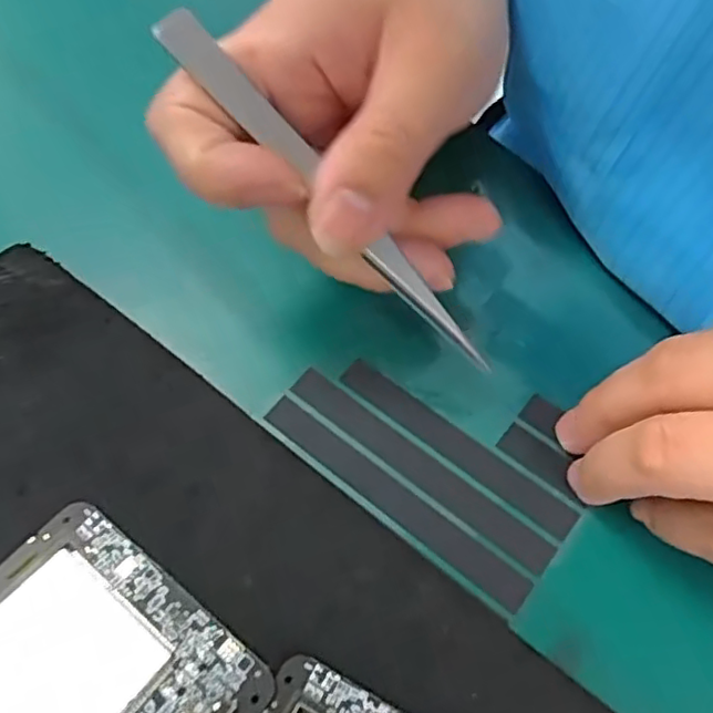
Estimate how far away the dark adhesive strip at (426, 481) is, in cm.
20.1
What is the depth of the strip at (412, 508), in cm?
19.6
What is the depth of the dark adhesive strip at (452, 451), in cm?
20.5
